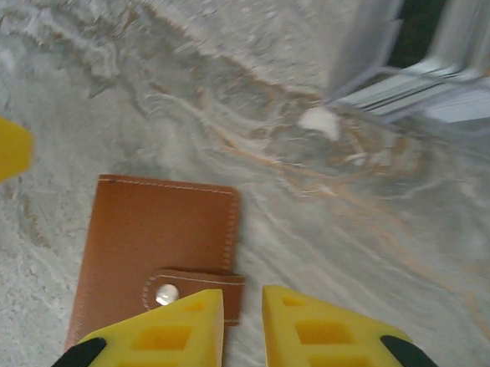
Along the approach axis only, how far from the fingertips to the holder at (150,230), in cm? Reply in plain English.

The approach depth from the fingertips to the holder at (150,230) is about 6.1 cm.

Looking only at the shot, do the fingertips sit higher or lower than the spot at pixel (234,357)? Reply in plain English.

In the shot, the fingertips appear higher than the spot at pixel (234,357).

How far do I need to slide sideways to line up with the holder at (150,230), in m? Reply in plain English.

The off-center distance of the holder at (150,230) from the gripper centerline is 0.043 m left.

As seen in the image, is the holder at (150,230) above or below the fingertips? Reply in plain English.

In the image, the holder at (150,230) is above the fingertips.

